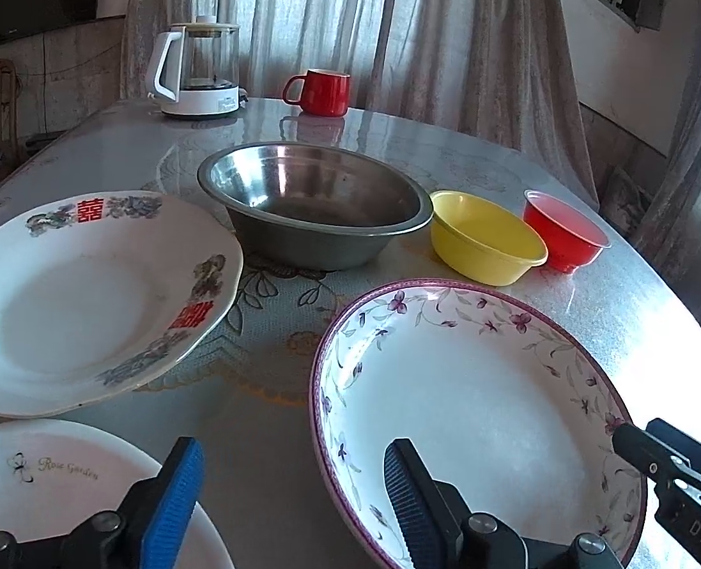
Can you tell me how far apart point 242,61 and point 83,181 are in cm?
150.9

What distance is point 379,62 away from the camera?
5.319 ft

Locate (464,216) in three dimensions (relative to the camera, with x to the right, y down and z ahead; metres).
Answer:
(0.110, -0.067, 0.366)

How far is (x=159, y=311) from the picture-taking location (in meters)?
0.199

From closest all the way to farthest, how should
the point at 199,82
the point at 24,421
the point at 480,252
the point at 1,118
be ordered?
1. the point at 24,421
2. the point at 480,252
3. the point at 199,82
4. the point at 1,118

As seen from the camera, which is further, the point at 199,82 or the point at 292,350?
the point at 199,82

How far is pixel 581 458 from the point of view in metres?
0.189

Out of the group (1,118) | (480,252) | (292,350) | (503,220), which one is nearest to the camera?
(292,350)

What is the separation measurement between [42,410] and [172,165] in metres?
0.350

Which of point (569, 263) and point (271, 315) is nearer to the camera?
point (271, 315)

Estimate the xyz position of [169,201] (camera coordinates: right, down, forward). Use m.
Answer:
(-0.124, -0.062, 0.251)

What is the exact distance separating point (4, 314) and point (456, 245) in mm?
319

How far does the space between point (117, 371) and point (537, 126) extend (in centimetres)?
201.5

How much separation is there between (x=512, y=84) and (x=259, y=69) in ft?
3.759

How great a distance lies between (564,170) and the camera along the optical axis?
1774mm

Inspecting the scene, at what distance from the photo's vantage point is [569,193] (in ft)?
2.348

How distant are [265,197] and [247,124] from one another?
0.317 metres

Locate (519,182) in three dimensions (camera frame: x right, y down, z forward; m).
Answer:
(0.300, -0.185, 0.634)

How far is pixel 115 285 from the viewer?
8.57 inches

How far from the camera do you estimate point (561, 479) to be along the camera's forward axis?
17.6 cm

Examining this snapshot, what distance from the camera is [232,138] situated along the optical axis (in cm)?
49.4

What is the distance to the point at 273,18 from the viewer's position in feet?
4.707

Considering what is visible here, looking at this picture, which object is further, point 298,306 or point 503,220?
point 503,220
